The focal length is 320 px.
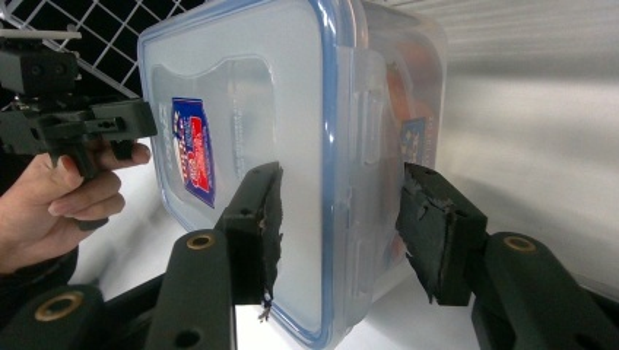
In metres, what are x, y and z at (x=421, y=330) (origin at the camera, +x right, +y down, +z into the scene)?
(0.050, 0.069, 0.140)

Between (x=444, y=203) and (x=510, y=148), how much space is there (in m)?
0.088

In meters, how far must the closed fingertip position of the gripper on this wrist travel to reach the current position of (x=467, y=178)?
0.073

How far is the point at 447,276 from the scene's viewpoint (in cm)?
7.4

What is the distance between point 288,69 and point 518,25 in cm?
14.4

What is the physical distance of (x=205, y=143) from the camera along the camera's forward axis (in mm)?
187

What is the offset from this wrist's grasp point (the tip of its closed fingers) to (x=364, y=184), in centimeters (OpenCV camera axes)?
(0.6, -0.4, -2.5)

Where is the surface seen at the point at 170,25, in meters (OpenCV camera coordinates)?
(-0.083, -0.089, 0.188)

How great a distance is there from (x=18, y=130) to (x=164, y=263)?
6.04 inches

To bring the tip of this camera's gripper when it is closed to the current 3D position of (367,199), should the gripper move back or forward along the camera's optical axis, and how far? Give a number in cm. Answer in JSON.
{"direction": "back", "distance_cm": 2.2}

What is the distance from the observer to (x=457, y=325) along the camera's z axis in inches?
5.21

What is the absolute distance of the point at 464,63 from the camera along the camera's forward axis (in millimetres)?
175

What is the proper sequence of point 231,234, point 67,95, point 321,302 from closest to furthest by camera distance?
point 231,234 < point 321,302 < point 67,95

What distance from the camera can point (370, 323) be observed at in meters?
0.155

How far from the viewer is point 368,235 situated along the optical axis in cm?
9.4

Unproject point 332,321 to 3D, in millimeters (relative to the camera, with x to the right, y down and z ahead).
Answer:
(7, 44, 94)

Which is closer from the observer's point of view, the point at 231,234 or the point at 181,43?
the point at 231,234

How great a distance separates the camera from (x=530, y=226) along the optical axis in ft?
0.401

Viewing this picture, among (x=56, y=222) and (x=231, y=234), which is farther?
(x=56, y=222)

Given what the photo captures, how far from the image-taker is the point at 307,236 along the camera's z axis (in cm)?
10.0

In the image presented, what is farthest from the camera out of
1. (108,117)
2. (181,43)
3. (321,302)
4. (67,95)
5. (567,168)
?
(67,95)

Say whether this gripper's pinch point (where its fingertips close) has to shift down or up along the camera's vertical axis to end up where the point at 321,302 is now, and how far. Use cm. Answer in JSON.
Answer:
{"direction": "down", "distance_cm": 3.2}

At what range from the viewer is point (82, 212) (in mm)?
278

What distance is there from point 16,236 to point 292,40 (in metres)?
0.329

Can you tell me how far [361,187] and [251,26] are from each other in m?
0.065

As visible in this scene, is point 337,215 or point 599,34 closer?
point 337,215
